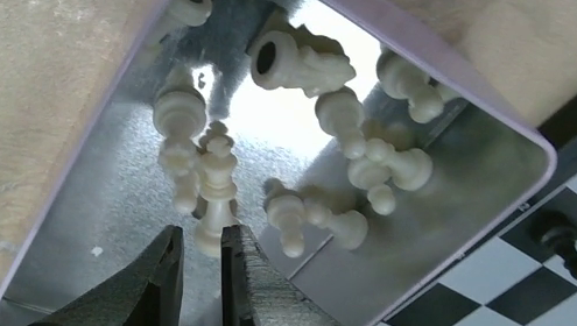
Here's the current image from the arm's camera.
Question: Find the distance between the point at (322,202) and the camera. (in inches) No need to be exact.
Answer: ~8 inches

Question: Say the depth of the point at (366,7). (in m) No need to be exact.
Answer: ~0.12 metres

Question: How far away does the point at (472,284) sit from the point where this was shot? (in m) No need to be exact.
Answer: ~0.23 metres

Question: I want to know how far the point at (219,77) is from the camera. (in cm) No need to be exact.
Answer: ~16 centimetres

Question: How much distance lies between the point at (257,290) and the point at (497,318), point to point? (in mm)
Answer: ~188 millimetres

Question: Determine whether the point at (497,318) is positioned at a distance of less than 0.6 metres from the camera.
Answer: yes

